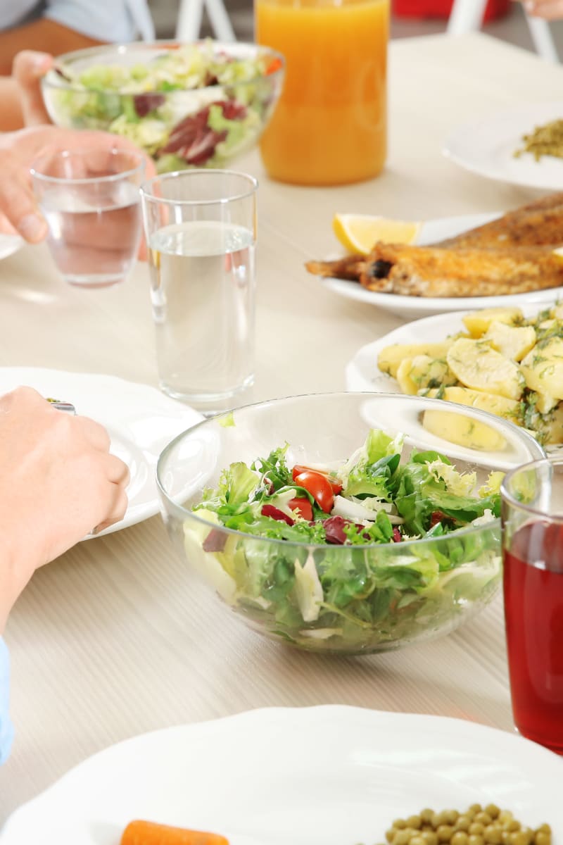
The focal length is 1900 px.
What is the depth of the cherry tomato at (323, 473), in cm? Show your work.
Opposite edges: (291, 470), (341, 487)
Actual size ≈ 2.6 cm
Size in the image = sqrt((341 - 291)^2 + (487 - 470)^2) = 53 px
Depth = focal length * actual size / size in the image = 1900 * 2.6 / 53 = 93.2 cm
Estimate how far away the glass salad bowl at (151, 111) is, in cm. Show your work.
Opposite edges: (43, 97), (282, 86)
Actual size ≈ 17.1 cm
Size in the image = sqrt((282 - 43)^2 + (97 - 86)^2) = 239 px
Depth = focal length * actual size / size in the image = 1900 * 17.1 / 239 = 135.9 cm
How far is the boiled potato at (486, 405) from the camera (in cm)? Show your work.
Opposite edges: (443, 390), (520, 414)
Actual size ≈ 4.3 cm
Size in the image = sqrt((520 - 443)^2 + (414 - 390)^2) = 81 px
Depth = focal length * actual size / size in the image = 1900 * 4.3 / 81 = 100.9 cm
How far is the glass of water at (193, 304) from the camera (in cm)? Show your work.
Opposite edges: (199, 169), (199, 409)
Actual size ≈ 13.8 cm
Size in the image = 409 - 169 = 240 px
Depth = focal length * actual size / size in the image = 1900 * 13.8 / 240 = 109.2 cm
